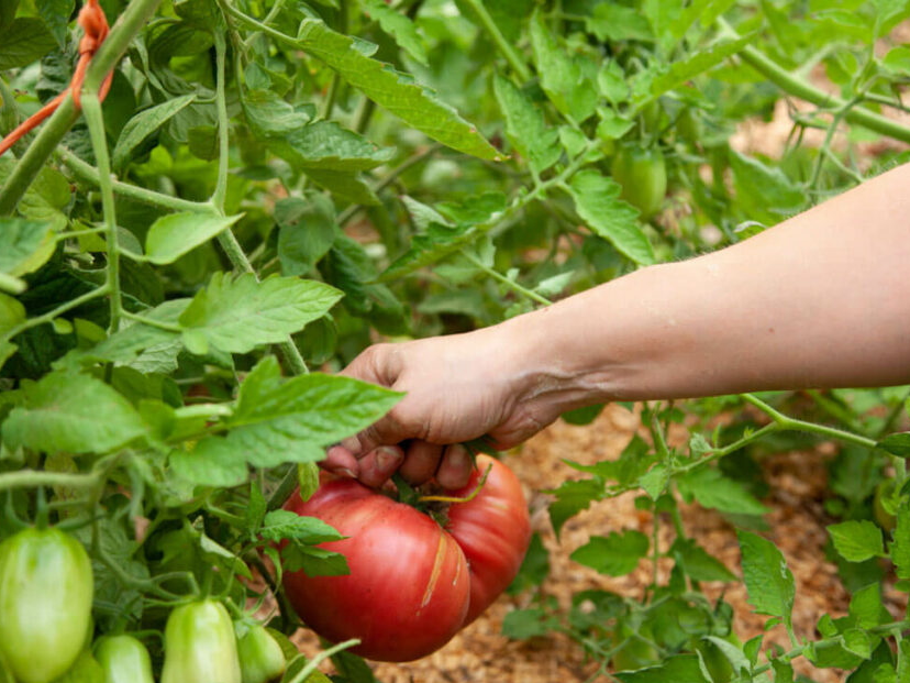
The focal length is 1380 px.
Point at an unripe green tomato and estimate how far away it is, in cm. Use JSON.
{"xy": [39, 603], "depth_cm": 50.3}
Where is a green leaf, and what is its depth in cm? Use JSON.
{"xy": [394, 90], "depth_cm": 66.2}
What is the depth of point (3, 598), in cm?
50.5
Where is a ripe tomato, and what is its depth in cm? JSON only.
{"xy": [410, 564], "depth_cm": 67.6}
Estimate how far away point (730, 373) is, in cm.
64.6
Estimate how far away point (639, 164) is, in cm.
90.4
